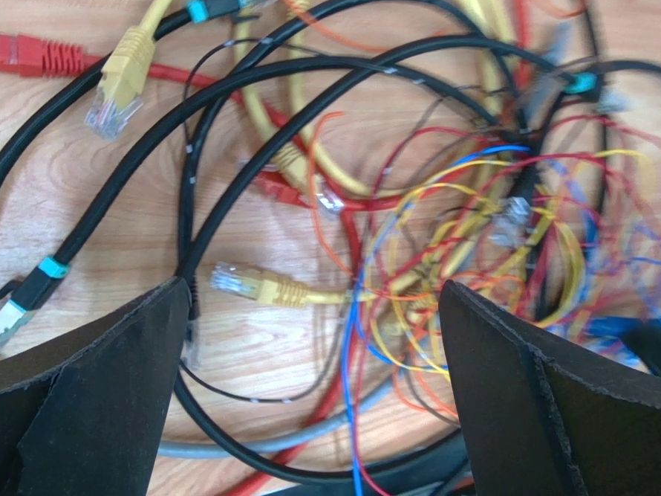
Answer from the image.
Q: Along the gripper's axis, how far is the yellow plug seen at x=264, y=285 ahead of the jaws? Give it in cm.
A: Approximately 3.9 cm.
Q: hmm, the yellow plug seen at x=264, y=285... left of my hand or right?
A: My answer: left.
